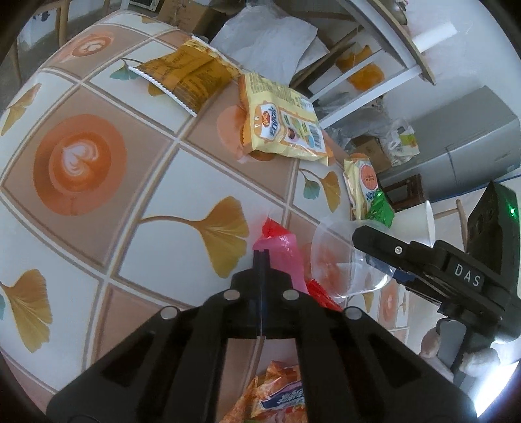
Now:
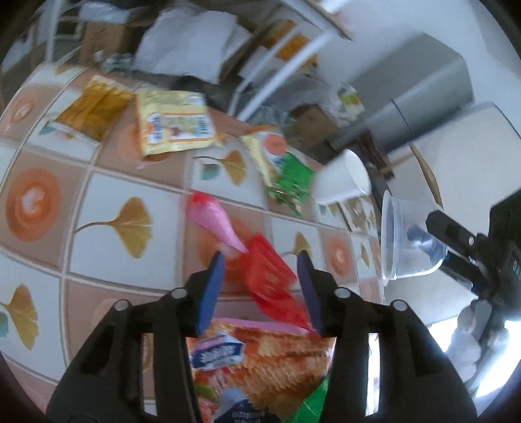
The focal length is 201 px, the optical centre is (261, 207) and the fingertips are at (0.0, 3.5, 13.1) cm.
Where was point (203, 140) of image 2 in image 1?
[314, 153]
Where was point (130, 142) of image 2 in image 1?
[233, 126]
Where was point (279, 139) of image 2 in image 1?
[372, 171]
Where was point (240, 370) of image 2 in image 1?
[301, 410]
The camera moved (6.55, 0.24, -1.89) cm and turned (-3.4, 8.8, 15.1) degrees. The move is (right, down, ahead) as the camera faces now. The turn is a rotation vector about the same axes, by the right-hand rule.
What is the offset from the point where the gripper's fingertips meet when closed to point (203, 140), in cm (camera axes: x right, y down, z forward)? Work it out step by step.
Match in image 1: (314, 153)
Lens distortion: too large to triangulate
Depth by eye ≈ 19.4 cm
Right of the camera ≈ -6.1 cm
Down from the camera ≈ -7.0 cm
Offset = (right, down, depth) - fingertips = (-6.1, -7.0, 19.4) - (0.0, 3.5, 13.1) = (-6.1, -10.5, 6.3) cm
Would the fingertips close on that exact spot? no
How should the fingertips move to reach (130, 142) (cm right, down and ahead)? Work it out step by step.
Match in image 1: (233, 126)
Lens distortion: too large to triangulate
Depth by eye ≈ 15.6 cm
Right of the camera ≈ -12.7 cm
Down from the camera ≈ -6.3 cm
Offset = (right, down, depth) - fingertips = (-12.7, -6.3, 15.6) - (0.0, 3.5, 13.1) = (-12.7, -9.8, 2.5) cm
Would the fingertips close on that exact spot? no
